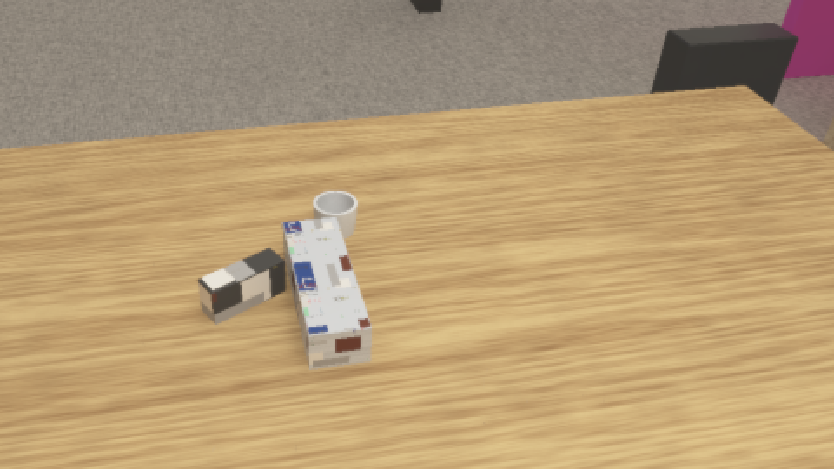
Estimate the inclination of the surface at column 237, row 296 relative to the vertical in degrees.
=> around 0°
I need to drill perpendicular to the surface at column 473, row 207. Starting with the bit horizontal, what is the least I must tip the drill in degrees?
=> around 90°
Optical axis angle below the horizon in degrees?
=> around 36°
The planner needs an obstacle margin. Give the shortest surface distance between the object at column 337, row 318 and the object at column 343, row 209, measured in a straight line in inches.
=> around 0.5 in
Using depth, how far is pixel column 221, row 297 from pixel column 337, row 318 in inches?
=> around 3.7 in
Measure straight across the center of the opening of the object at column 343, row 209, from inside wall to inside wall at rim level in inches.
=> around 1.3 in
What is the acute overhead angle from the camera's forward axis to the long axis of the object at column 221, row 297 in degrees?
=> around 44°
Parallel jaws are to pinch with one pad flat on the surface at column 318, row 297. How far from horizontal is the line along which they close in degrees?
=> around 90°
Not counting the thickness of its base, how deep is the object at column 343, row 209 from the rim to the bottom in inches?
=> around 1.0 in
